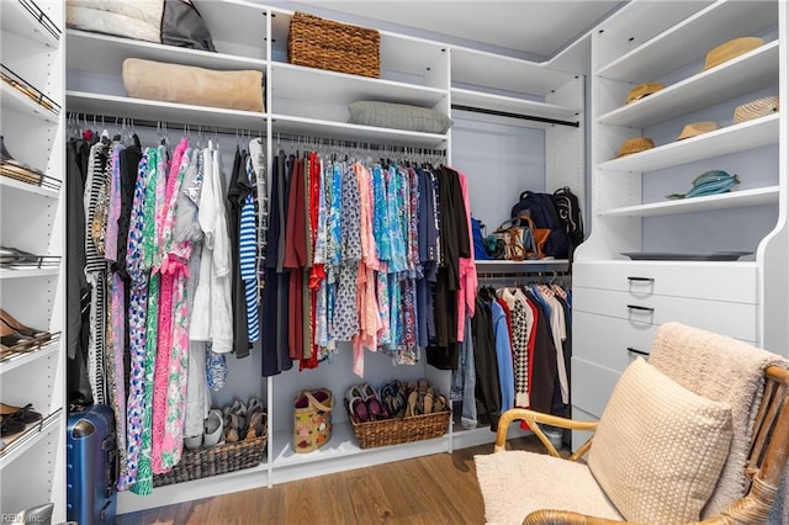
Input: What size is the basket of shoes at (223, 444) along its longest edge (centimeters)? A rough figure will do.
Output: around 58 cm
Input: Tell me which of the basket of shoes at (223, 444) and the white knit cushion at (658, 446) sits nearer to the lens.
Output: the white knit cushion
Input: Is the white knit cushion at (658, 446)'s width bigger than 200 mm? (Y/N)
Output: Y
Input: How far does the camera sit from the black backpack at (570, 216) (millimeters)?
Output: around 2561 mm
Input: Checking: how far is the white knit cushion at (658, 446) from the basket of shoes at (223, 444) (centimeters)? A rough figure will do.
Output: around 166 cm
